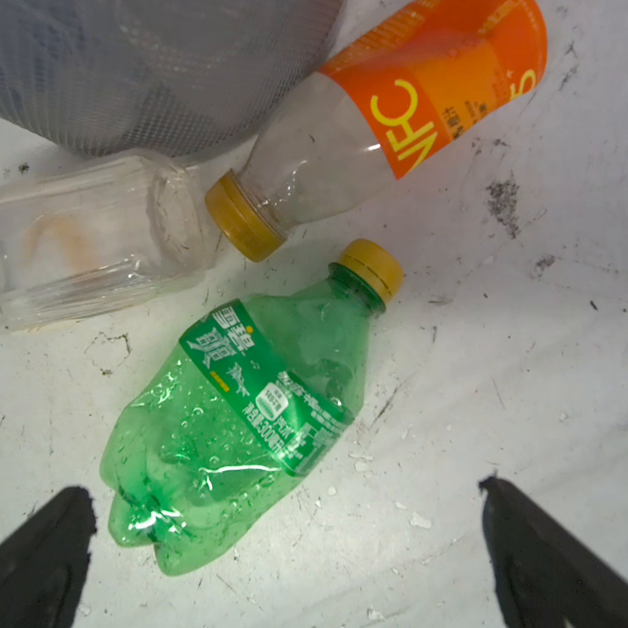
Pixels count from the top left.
Question: Toward which side of the frame must the bin at 57,29 be moved to get to the green bottle? Say left or right.
Answer: right

Question: From the camera's point of view, does the green bottle need to move closer or farther to get to the bin at 57,29?
Answer: closer

Question: Measured from the green bottle, is the bin at 57,29 up or down in the camera frame?
Answer: up

